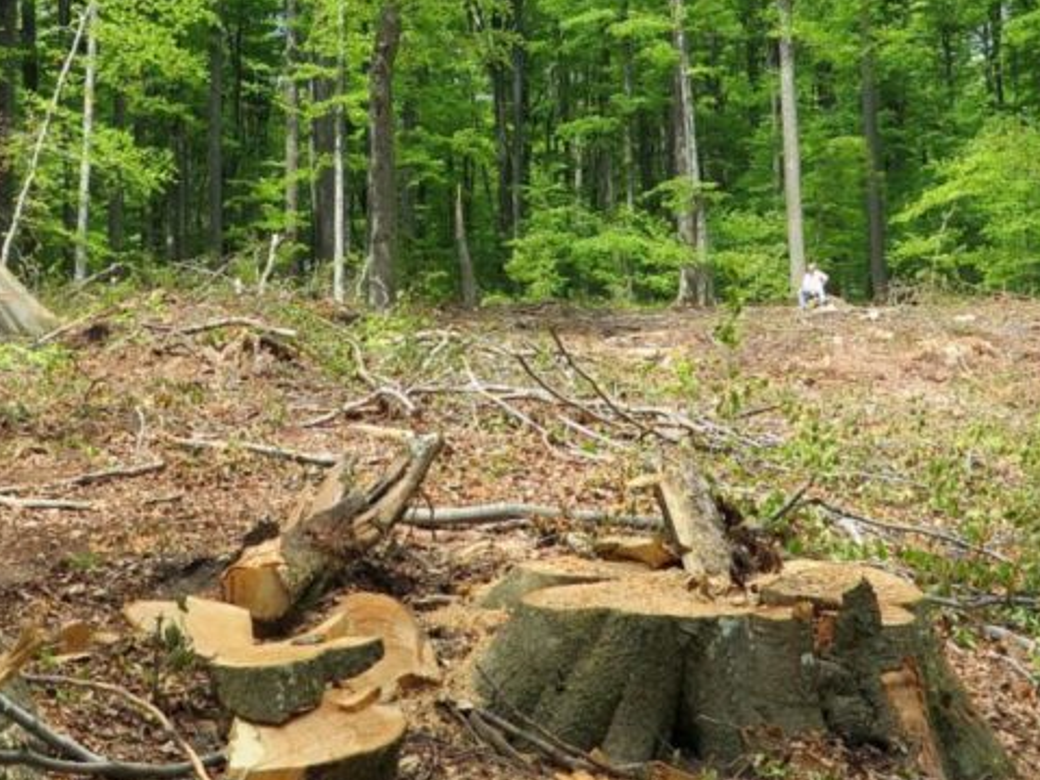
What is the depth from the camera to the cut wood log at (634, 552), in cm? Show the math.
Edge pixels: (592, 552), (676, 552)
Physical size parallel to the image plane: about 34.0 cm
Apparent size = 676 - 592 = 84 px
Focal length: about 1010 px
Depth = focal length * physical size / apparent size = 1010 * 34.0 / 84 = 408.8 cm
